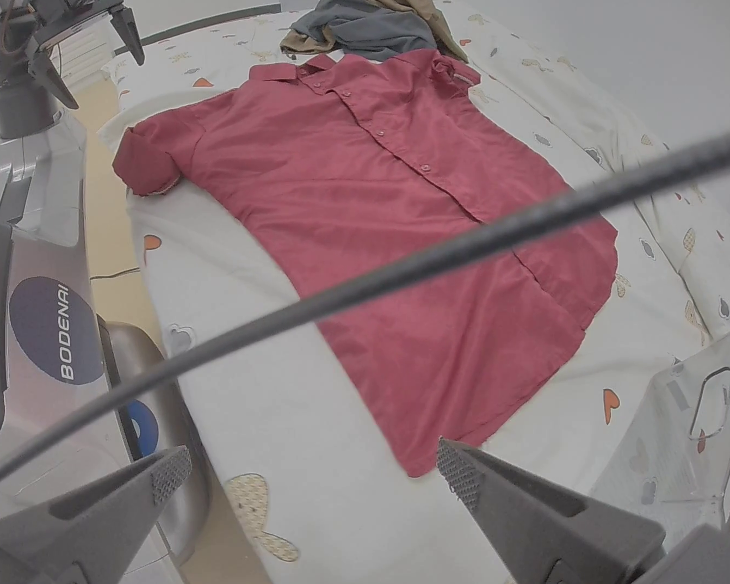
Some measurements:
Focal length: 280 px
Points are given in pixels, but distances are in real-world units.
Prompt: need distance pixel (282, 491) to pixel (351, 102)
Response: I'd say 0.490 meters.

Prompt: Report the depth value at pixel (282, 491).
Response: Approximately 0.175 meters.

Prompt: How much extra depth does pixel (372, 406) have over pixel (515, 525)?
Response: Looks like 0.158 meters.

